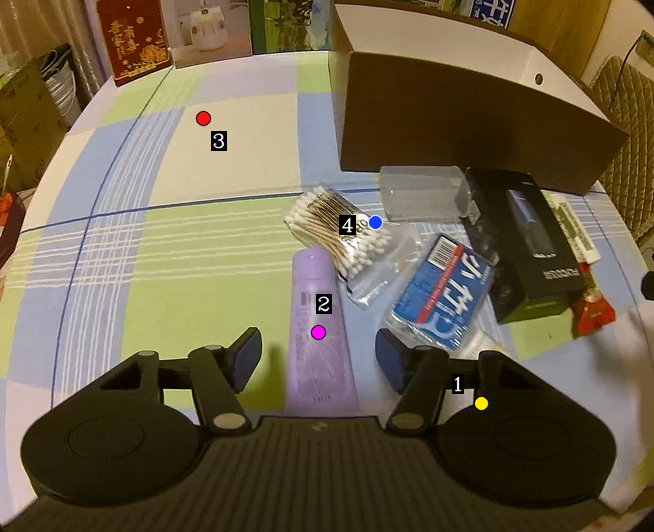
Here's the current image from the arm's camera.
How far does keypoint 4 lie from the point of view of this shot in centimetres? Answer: 21.7
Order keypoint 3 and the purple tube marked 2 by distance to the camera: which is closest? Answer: purple tube marked 2
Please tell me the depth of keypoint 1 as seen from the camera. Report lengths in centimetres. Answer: 6.1
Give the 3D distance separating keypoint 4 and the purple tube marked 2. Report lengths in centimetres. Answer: 9.1
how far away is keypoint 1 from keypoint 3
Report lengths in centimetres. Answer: 37.4
